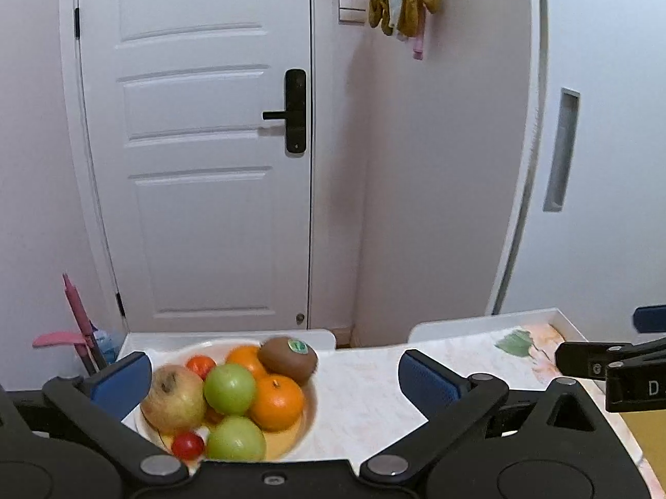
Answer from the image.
### How long is the kiwi in actual size, in inches? Answer in JSON.
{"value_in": 2.5}

### How wide is the apple near 229,390 from the gripper's point of view, in inches? Answer in JSON.
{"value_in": 1.9}

### Determine whether the kiwi is narrower than 1 inch. Answer in JSON.
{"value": false}

